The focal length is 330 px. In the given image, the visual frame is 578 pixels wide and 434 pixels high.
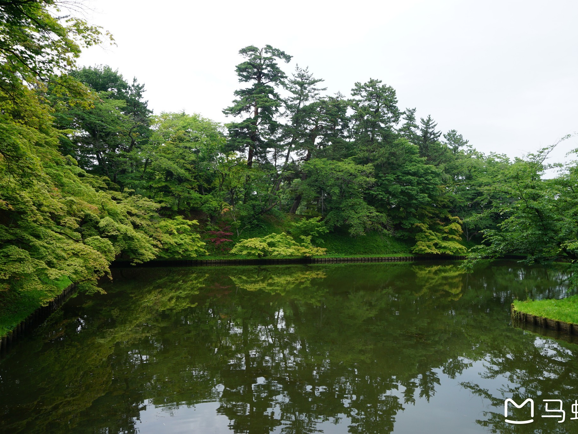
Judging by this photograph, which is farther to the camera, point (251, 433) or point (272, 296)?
point (272, 296)

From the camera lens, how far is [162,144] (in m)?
22.6

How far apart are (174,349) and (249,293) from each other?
5722mm

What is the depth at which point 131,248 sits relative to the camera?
15134 mm

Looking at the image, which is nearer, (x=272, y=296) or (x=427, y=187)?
(x=272, y=296)

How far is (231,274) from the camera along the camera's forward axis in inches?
672

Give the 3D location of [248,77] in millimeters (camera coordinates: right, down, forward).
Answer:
(-3018, -10621, 25225)

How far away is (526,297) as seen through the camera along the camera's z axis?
12.1 meters

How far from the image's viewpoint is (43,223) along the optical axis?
795cm

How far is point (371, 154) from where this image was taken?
26.5 meters

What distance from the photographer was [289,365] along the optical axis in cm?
604

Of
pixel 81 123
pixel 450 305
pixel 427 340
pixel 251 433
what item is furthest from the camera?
pixel 81 123

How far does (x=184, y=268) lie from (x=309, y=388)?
48.9ft

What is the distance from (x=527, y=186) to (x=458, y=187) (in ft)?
73.3

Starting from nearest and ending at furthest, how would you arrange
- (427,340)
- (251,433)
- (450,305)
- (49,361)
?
(251,433) < (49,361) < (427,340) < (450,305)

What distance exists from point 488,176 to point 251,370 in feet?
97.8

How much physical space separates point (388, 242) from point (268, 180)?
11234 mm

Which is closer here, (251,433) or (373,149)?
(251,433)

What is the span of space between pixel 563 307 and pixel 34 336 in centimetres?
1297

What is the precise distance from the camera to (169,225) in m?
18.6

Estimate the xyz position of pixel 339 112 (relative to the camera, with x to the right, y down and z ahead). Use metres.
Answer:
(4.13, -8.58, 26.94)

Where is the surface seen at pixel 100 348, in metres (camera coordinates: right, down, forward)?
(-3.82, 2.66, 6.88)

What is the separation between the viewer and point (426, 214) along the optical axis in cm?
2802
